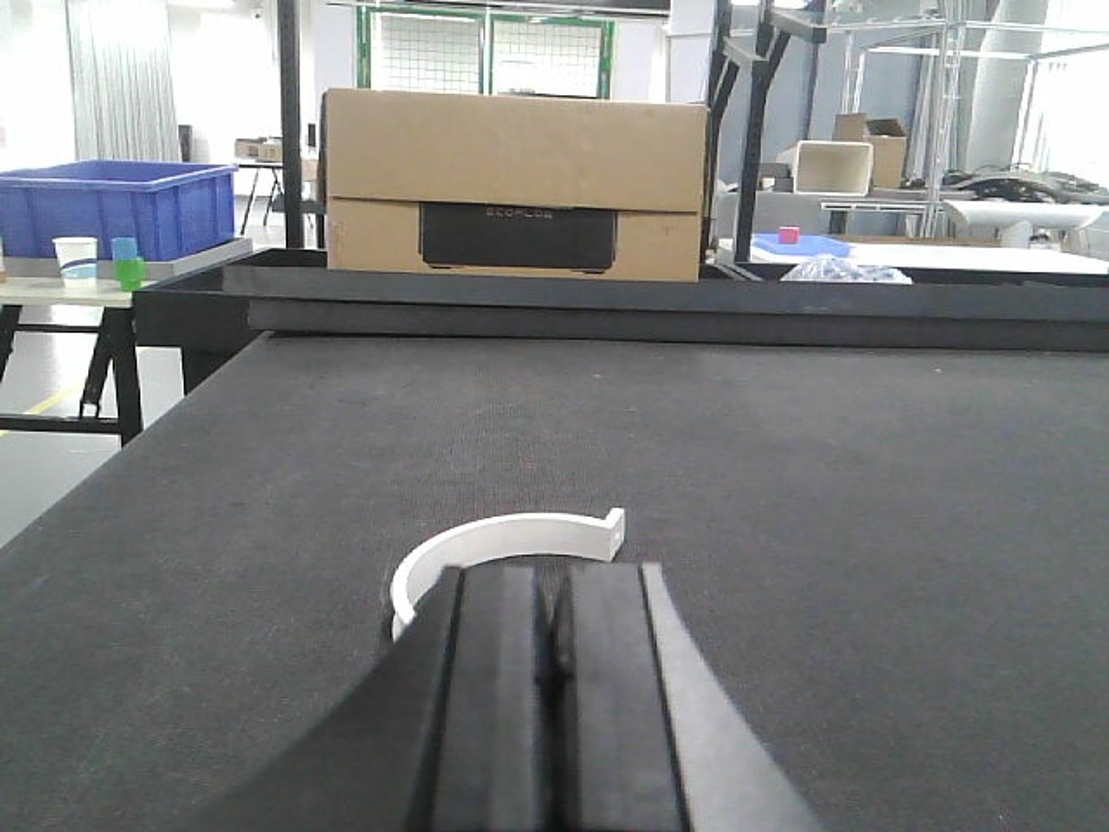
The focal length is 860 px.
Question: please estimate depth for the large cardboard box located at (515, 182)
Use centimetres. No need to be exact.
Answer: 106 centimetres

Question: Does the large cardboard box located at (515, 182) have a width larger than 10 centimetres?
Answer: yes

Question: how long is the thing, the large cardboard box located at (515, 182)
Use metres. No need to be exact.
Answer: 0.47 metres

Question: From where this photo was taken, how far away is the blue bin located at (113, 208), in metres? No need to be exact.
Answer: 1.51 metres

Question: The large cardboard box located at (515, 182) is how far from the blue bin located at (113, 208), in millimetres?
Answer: 841 millimetres

